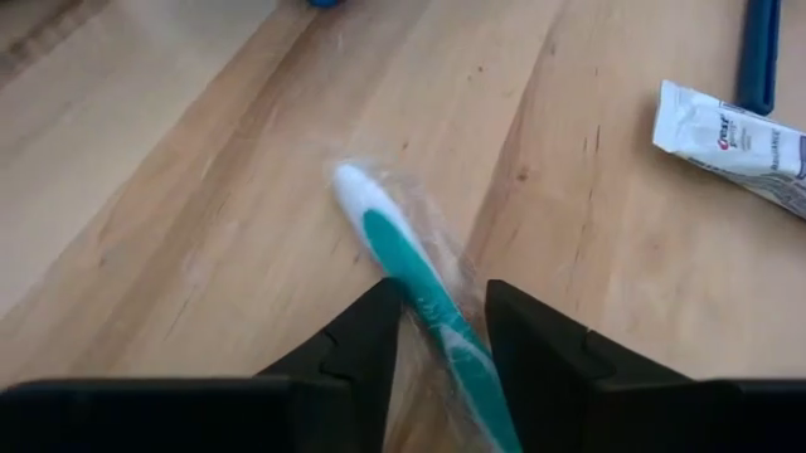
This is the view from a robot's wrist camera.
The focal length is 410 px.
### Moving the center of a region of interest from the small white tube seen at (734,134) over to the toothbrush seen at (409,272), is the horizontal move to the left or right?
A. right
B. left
B

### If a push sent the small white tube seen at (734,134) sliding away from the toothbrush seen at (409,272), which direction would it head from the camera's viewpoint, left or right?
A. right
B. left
A

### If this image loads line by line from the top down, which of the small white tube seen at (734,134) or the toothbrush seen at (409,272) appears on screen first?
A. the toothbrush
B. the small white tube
B

